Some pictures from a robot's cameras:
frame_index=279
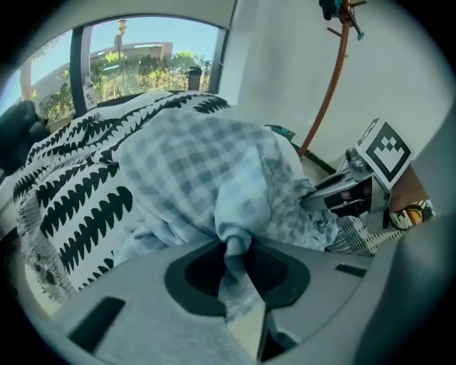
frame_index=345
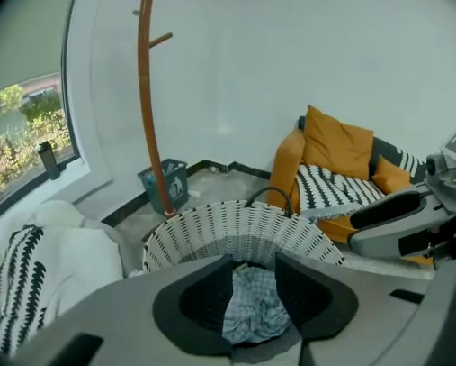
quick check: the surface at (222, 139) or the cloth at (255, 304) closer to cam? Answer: the cloth at (255, 304)
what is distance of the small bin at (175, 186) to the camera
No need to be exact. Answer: ~32 inches
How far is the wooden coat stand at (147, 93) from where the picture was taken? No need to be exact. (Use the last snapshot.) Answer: ~13 inches
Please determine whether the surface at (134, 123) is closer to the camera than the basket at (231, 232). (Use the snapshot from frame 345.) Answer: nope
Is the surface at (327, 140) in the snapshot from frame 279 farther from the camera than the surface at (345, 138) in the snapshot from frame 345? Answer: yep
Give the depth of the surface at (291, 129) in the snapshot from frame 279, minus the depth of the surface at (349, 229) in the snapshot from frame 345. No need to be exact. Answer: 27 inches
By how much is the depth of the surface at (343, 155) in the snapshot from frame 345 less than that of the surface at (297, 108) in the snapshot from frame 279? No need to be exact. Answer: 13 inches
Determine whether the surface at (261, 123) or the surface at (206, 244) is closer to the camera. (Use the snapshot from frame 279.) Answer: the surface at (206, 244)
